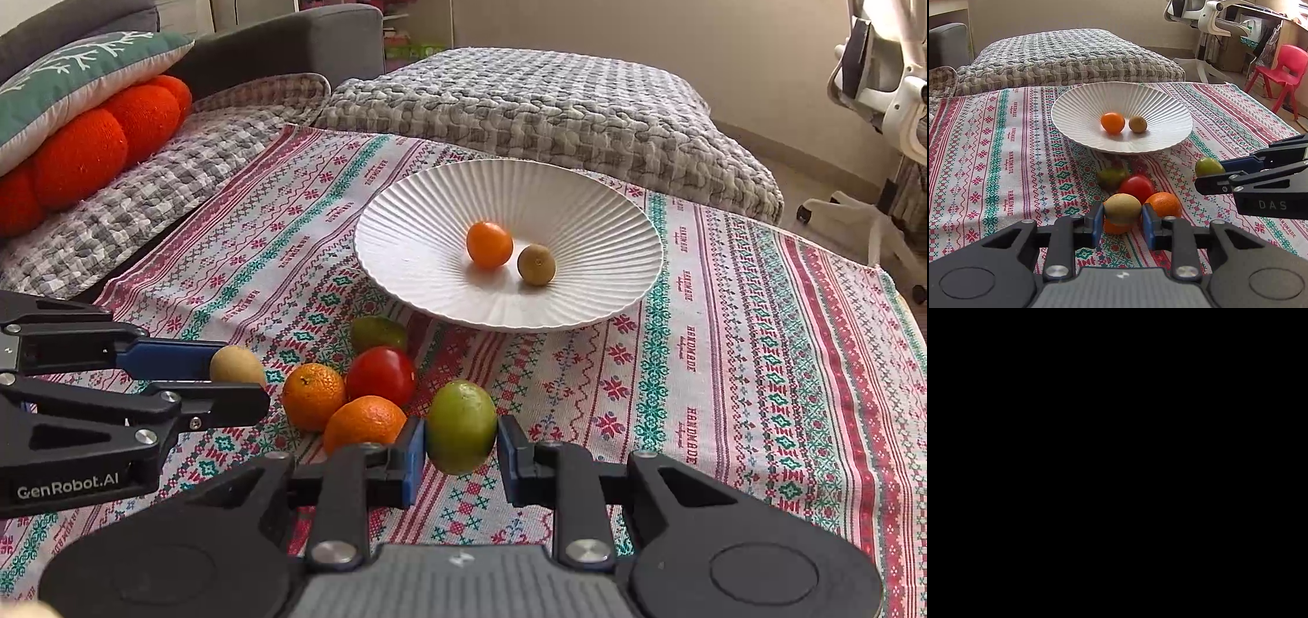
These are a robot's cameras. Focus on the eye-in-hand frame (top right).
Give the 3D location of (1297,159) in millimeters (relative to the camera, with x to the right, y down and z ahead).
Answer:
(155, 4, 144)

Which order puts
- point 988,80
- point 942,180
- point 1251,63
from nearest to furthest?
point 942,180 → point 988,80 → point 1251,63

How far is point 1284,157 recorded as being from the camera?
6.18 inches

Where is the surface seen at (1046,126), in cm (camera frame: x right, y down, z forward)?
(-11.6, -4.5, 34.3)

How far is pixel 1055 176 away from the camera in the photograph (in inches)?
10.06

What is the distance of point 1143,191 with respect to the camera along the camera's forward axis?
0.224m

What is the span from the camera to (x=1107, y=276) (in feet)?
0.191

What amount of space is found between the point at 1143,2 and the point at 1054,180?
2.043 meters

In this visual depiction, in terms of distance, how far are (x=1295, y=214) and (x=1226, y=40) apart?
6.949ft

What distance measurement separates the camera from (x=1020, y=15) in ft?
4.748

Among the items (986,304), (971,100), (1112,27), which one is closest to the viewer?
(986,304)

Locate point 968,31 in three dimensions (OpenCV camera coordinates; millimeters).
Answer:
(-1239, -1009, 1287)

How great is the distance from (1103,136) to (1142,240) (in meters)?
0.165

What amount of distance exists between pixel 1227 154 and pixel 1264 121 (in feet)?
0.717

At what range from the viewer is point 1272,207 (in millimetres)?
101

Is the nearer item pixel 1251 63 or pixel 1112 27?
pixel 1251 63

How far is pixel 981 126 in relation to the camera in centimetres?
31.8

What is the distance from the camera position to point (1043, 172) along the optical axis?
0.257m

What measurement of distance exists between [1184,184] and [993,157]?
0.852ft

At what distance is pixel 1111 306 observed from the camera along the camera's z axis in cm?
4.6

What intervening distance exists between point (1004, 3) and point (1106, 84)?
5.647 feet

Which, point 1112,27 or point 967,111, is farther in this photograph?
point 1112,27

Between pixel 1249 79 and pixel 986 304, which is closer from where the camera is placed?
pixel 986 304
